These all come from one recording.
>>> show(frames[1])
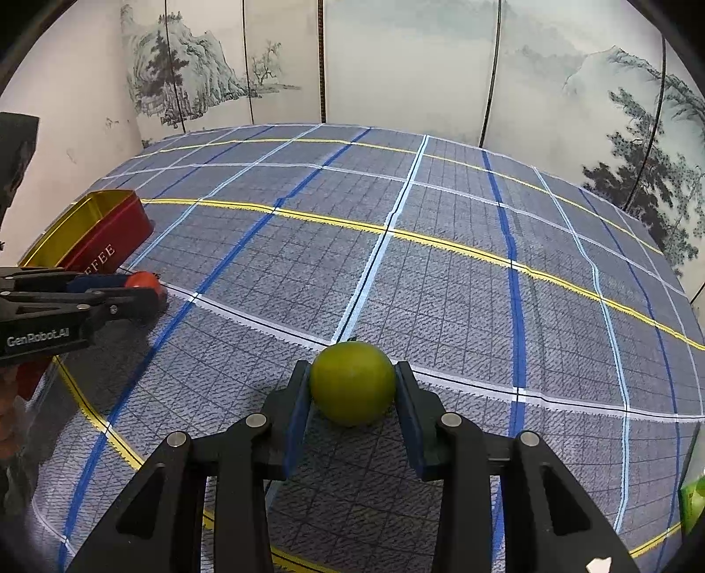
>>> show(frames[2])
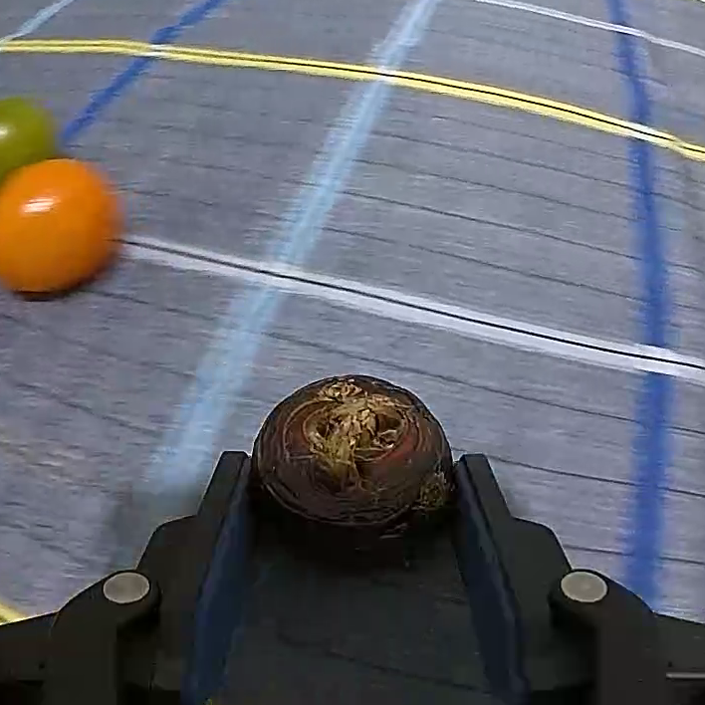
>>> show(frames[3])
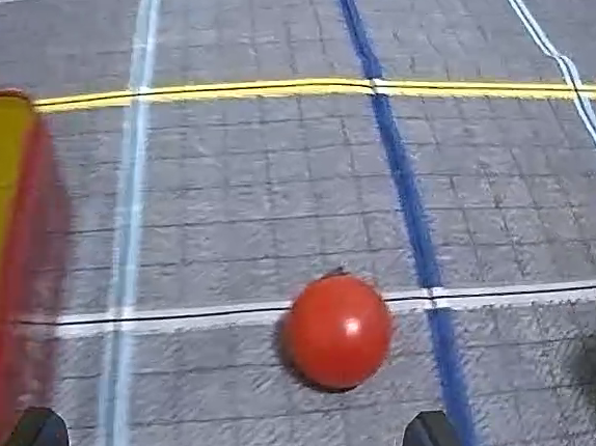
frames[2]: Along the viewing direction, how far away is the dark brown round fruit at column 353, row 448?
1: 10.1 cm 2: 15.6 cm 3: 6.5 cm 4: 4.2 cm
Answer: 1
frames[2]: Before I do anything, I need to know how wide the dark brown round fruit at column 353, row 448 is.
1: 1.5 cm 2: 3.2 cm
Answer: 2
